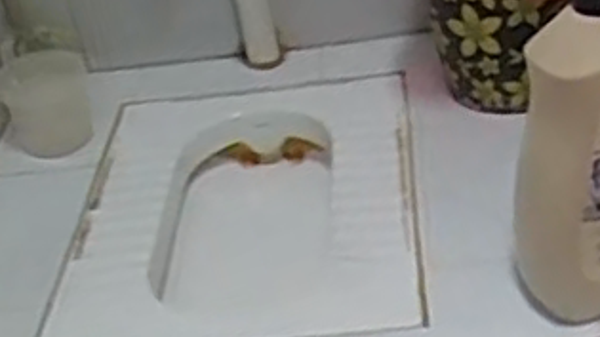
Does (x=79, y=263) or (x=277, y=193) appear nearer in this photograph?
(x=79, y=263)

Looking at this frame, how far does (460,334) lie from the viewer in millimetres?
1174

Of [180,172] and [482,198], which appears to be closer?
[482,198]

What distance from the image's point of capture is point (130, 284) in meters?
1.35

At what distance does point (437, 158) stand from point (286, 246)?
0.839 feet

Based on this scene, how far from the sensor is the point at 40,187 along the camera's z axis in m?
1.51

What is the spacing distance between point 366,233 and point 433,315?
0.553 ft

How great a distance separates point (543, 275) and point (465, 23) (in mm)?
418

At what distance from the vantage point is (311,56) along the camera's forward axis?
1675 mm

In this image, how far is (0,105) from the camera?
150.1 centimetres

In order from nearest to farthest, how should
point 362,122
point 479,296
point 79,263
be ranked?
point 479,296
point 79,263
point 362,122

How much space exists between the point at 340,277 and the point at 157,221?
300mm

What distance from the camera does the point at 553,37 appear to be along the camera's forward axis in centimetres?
98.0

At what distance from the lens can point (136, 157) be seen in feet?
4.92

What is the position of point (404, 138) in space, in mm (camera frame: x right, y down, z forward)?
(141, -41, 1446)

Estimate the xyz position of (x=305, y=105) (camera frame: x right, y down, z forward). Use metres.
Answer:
(0.009, -0.095, 1.622)

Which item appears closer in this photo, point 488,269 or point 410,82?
point 488,269

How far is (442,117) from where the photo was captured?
145.5cm

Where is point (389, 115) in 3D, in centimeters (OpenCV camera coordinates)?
(12.5, -7.4, 149.8)

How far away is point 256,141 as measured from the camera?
1.60 m

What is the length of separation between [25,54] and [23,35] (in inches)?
1.60

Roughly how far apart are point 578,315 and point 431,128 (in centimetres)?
39.2

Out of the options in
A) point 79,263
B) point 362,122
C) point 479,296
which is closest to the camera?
point 479,296
